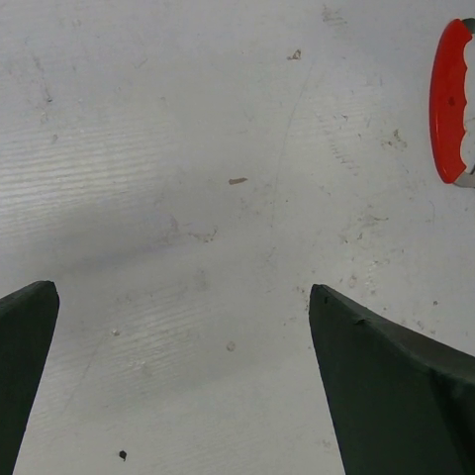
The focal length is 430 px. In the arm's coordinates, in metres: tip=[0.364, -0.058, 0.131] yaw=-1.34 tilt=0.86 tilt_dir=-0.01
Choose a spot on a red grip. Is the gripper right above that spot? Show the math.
Red grip: pixel (447, 98)
Where the gripper would land: (139, 259)
Gap right in the image ~ 0.227 m
Gap up in the image ~ 0.115 m
Image right, in the arm's axes = (cos(yaw), sin(yaw)) = (cos(-1.34), sin(-1.34)) = (0.229, -0.973)
Image up, in the arm's axes = (-sin(yaw), cos(yaw)) = (0.973, 0.229)
Move = gap right * image right + gap up * image up = 0.227 * (0.229, -0.973) + 0.115 * (0.973, 0.229) = (0.164, -0.195) m
Goal = tip + move = (0.364, -0.058) + (0.164, -0.195) = (0.528, -0.253) m
Length of the move = sqrt(0.164**2 + (-0.195)**2) = 0.255 m
Lined up (within 0.02 m)? 0.255 >= 0.02, so no
